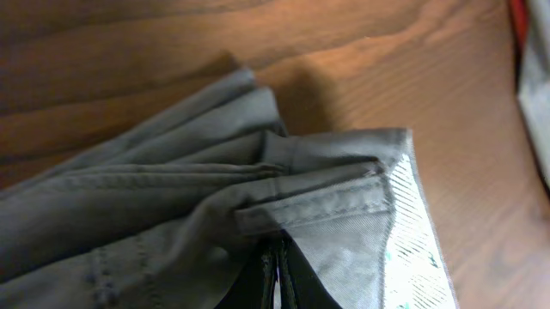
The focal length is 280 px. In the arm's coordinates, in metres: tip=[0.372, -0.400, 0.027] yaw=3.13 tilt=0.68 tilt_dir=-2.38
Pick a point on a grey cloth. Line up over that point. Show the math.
Grey cloth: pixel (134, 227)
Spot straight below the gripper: (238, 230)
Error right in the image ~ -0.041 m
Error up in the image ~ 0.009 m
Image right, in the arm's axes = (cos(yaw), sin(yaw)) = (cos(3.13), sin(3.13)) = (-1.000, 0.012)
Image up, in the arm's axes = (-sin(yaw), cos(yaw)) = (-0.012, -1.000)
Move = error right * image right + error up * image up = -0.041 * (-1.000, 0.012) + 0.009 * (-0.012, -1.000) = (0.041, -0.009) m
New position = tip + move = (0.372, -0.400) + (0.041, -0.009) = (0.413, -0.409) m
Length of the move = sqrt(0.041**2 + (-0.009)**2) = 0.042 m
Lined up before the move (within 0.02 m)? 0.042 >= 0.02, so no
